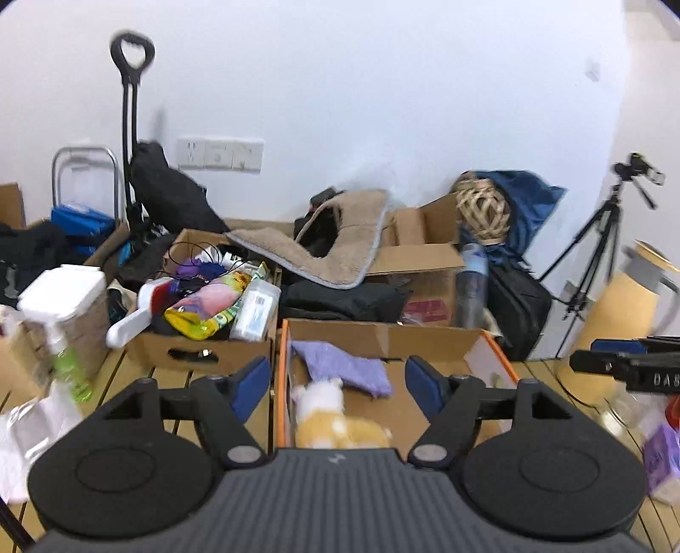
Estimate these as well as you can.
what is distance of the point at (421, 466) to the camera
5.7 cm.
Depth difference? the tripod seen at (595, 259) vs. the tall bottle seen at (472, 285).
19.0 cm.
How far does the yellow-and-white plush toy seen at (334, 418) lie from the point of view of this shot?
31.4 cm.
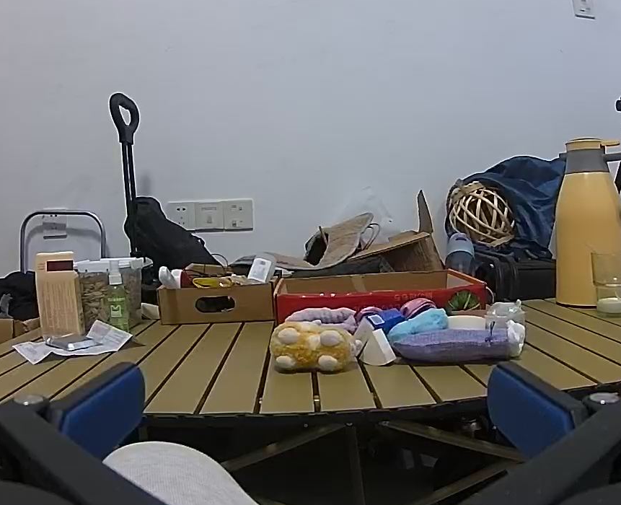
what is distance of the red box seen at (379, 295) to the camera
78.6 cm.
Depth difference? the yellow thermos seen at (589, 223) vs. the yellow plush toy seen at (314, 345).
24.0 cm.
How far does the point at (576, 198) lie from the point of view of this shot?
88.0 cm.
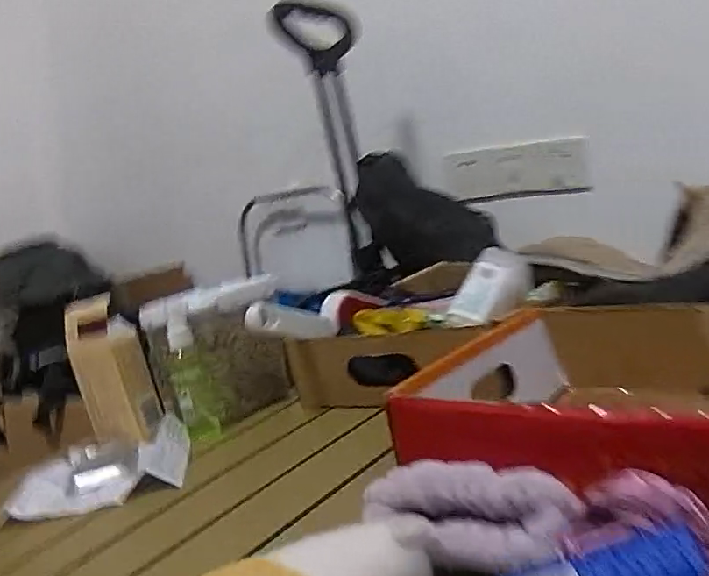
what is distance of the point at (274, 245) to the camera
139.3 cm.
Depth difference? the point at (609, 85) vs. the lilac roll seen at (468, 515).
68.9 cm.
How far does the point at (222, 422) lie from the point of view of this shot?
59.2 cm.
